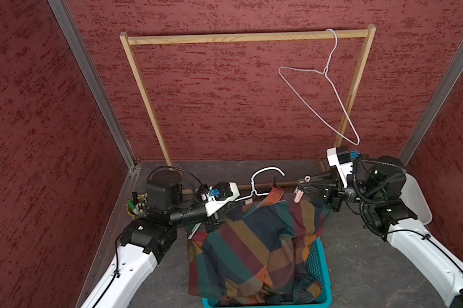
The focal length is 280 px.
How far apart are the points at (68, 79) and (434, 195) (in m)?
1.297
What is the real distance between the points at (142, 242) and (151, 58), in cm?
66.7
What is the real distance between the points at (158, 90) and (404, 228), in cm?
88.5
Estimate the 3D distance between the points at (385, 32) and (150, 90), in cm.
78.7
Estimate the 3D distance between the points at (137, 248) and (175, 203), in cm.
11.4
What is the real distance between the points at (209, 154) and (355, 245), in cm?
70.3
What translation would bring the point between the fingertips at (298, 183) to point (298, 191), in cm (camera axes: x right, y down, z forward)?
0.2, 2.0, 0.7
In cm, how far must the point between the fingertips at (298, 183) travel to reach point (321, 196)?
6.3
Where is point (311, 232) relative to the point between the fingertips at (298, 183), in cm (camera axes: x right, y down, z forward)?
4.2, 12.7, 4.6
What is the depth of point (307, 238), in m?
0.773
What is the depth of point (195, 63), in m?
0.923
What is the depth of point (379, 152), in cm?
122.4
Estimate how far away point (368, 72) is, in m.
0.943
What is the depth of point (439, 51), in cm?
89.9
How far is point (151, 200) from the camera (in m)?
0.544
